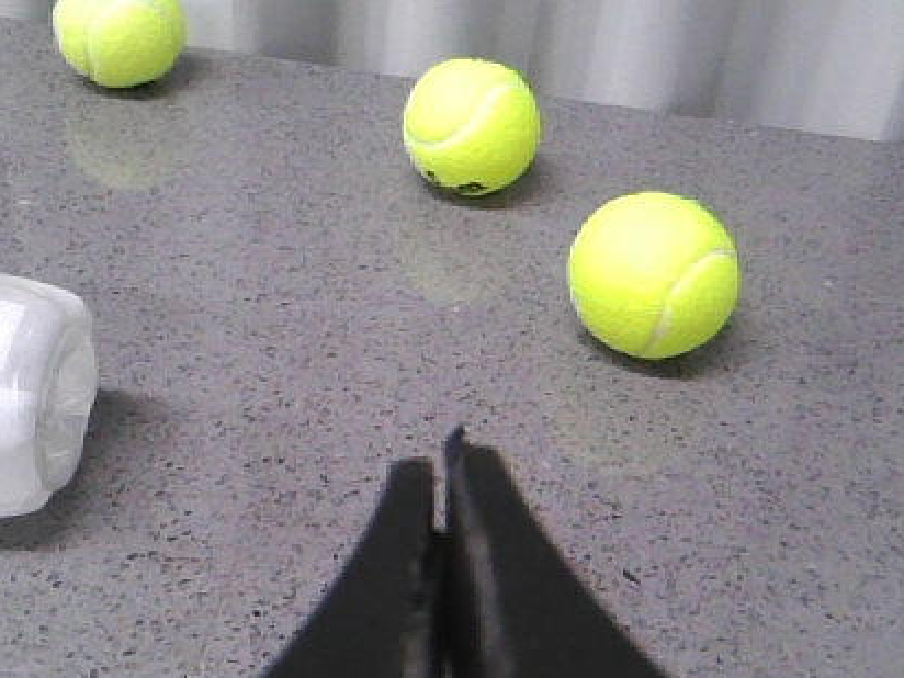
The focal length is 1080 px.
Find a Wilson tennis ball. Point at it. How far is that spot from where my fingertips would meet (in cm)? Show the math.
Where the fingertips would meet: at (455, 534), depth ≈ 11.7 cm
Wilson tennis ball: at (470, 110), depth ≈ 50.4 cm
Ahead = object depth − fingertip depth = 50.4 − 11.7 = 38.7 cm
Right of the fingertips ≈ 1.7 cm
Down from the fingertips ≈ -9.1 cm
Total distance = √(ahead² + right² + down²) = √(38.7² + 1.7² + (-9.1)²) = 39.8 cm
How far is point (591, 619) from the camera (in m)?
0.080
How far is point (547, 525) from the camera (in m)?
0.358
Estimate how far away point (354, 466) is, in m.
0.372
